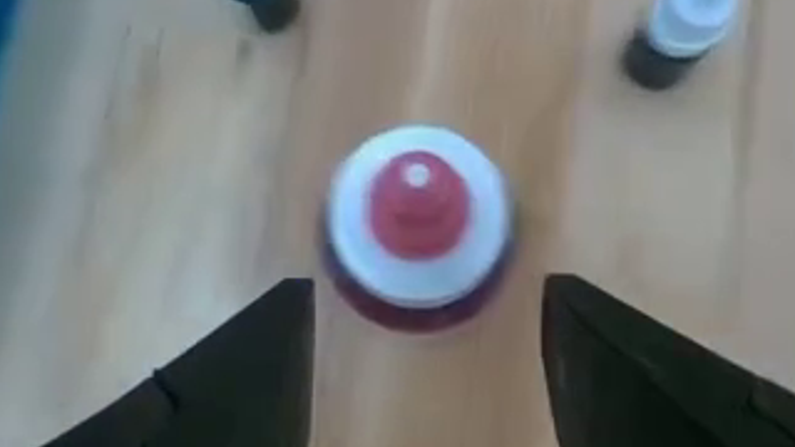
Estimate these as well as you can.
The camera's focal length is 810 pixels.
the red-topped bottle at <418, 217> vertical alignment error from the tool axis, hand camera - up by 9 mm
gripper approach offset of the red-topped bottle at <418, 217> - 13 mm
